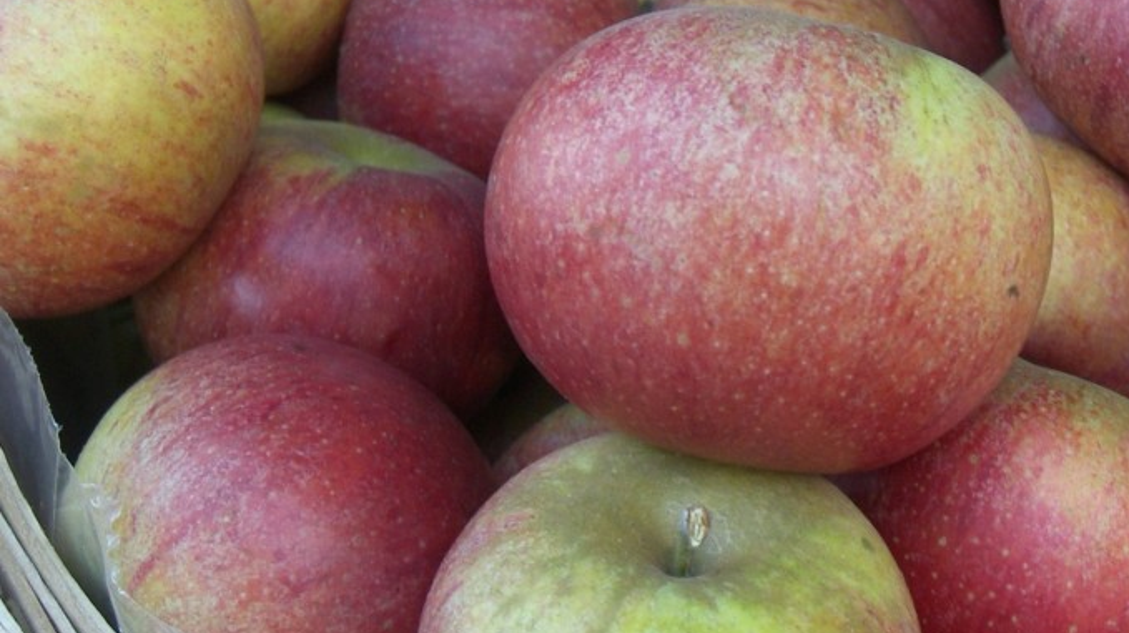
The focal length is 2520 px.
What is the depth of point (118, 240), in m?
0.444
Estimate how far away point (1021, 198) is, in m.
0.383
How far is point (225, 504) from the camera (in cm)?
39.3
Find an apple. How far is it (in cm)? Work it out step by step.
Location: (769, 236)
Endpoints: (488, 196), (1045, 273)
Size in the image = √((1045 − 488)² + (273 − 196)²) = 562 px
Actual size ≈ 8.3 cm
Depth = focal length × actual size ÷ size in the image = 2520 × 8.3 ÷ 562 = 37.2 cm
